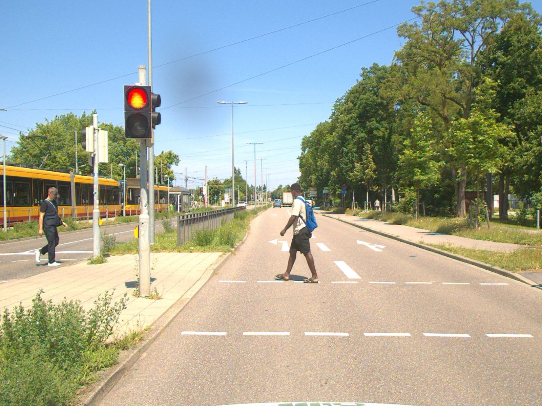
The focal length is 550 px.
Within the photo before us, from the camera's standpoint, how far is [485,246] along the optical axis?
53.8 ft

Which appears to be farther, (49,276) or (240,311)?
(49,276)

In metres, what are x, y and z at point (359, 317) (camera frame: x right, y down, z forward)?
(1.15, 1.42, 7.09)

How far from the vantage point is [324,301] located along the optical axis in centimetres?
834

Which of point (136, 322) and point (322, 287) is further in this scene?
point (322, 287)

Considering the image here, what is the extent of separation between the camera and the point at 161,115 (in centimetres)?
858

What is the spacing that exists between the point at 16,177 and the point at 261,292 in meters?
25.4

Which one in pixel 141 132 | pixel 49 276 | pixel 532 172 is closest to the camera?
pixel 141 132

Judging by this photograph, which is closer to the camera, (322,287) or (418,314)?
(418,314)

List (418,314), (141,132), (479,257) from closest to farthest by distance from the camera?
(418,314) → (141,132) → (479,257)

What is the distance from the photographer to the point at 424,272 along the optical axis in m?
11.5

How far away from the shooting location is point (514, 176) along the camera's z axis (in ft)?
109

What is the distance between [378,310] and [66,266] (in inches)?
321

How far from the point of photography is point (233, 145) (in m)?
42.3

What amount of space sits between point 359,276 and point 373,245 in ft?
25.5

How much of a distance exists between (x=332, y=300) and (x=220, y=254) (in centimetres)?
654

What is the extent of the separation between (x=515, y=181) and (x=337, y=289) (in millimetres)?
26408

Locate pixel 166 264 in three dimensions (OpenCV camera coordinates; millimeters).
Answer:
(-2300, 1285, 12177)

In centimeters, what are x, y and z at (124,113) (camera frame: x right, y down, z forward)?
(-210, -123, 793)

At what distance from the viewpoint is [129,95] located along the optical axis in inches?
312

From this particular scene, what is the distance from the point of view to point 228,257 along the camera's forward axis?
13.9 m

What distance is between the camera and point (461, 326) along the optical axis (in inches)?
261

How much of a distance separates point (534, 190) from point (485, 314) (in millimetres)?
23068
